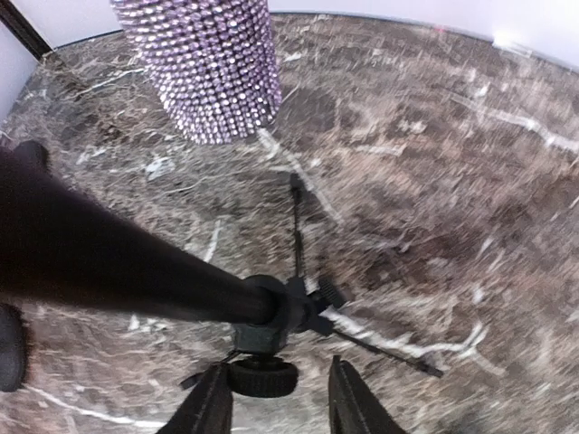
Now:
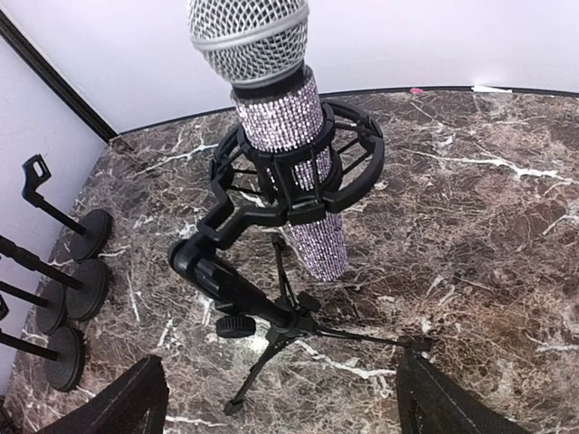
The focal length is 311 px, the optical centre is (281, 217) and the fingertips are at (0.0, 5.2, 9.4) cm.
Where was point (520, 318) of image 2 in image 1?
[556, 288]
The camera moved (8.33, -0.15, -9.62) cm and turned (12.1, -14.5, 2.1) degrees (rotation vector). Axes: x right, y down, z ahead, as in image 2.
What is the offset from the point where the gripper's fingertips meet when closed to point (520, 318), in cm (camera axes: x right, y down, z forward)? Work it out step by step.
In image 1: (556, 288)
Lens distortion: too large to triangulate
Depth by eye ≈ 21.4 cm
Right of the camera ≈ 21.8 cm
Down from the camera ≈ 9.2 cm
From the fingertips = (right, down, depth) − fingertips = (21.8, 9.2, 21.4) − (0.0, 5.2, 9.4) = (21.8, 4.0, 12.0) cm
Would the fingertips close on that exact spot? no
